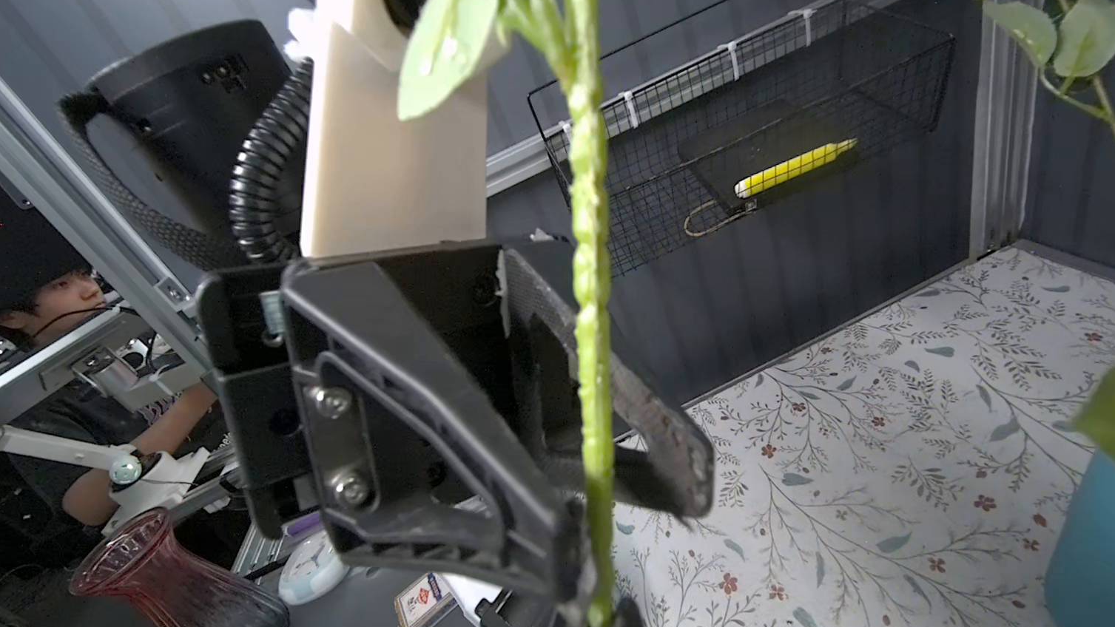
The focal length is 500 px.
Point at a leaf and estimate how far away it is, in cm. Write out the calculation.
Location: (1019, 19)
Endpoints: (1005, 3), (1053, 53)
Apparent size = √((1053 - 1005)² + (53 - 3)²) = 69 px
Real size ≈ 4.3 cm
Distance from the camera = focal length × real size / apparent size = 500 × 4.3 / 69 = 31.2 cm
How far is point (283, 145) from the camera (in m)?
0.158
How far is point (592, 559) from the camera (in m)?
0.078
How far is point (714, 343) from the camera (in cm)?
74.1
